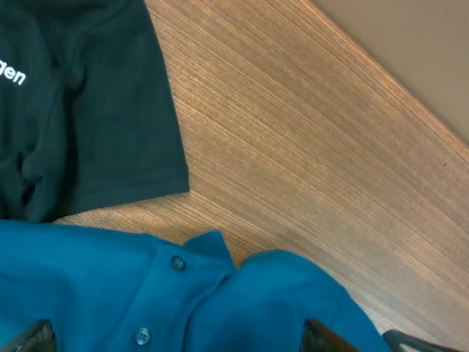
Would a 50 cm advance of the gripper push its fingertips past the spot where they're even with the black garment @ column 80, row 150? Yes or no? Yes
Determine whether the gripper lies to the right or left of the black garment @ column 80, row 150 in image coordinates. Right
